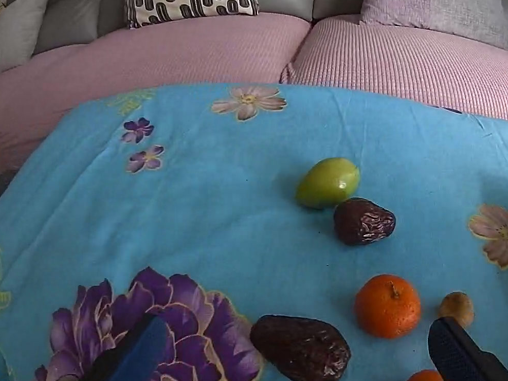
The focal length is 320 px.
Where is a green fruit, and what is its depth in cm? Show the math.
Location: (330, 182)
Opposite edges: (306, 206), (350, 162)
Apparent size = sqrt((350 - 306)^2 + (206 - 162)^2) = 62 px
Physical size: about 4.9 cm
Depth = focal length * physical size / apparent size = 320 * 4.9 / 62 = 25.3 cm
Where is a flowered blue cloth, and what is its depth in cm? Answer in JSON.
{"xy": [156, 200], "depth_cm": 25.2}
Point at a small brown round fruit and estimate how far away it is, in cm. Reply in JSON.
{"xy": [456, 305], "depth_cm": 17.2}
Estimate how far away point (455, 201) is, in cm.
25.4
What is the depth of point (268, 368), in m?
0.167
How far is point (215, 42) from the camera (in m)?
0.521
